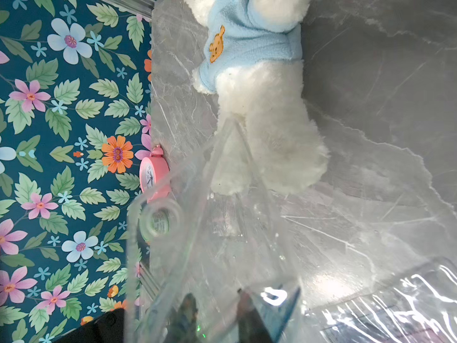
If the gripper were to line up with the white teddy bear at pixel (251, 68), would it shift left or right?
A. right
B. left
A.
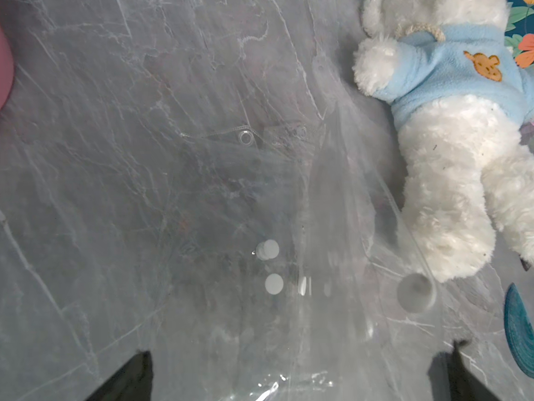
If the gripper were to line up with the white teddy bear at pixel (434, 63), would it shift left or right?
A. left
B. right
B.
